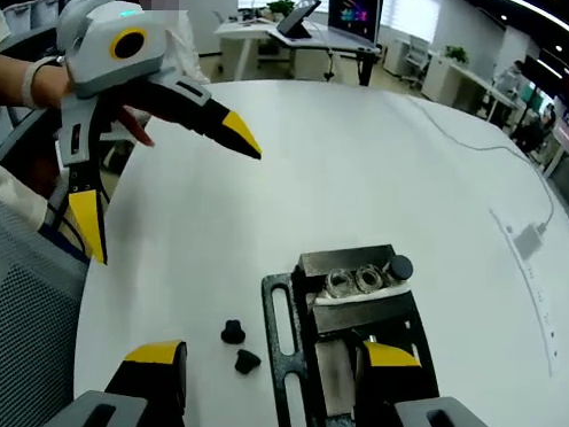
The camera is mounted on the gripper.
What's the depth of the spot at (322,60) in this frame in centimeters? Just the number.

245.7

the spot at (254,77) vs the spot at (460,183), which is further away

spot at (254,77)

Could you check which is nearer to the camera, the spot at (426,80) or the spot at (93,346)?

spot at (93,346)

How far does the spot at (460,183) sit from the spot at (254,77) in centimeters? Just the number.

298.0

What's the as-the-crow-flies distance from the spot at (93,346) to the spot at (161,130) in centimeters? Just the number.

34.6

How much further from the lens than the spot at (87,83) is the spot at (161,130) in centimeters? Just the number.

25.2

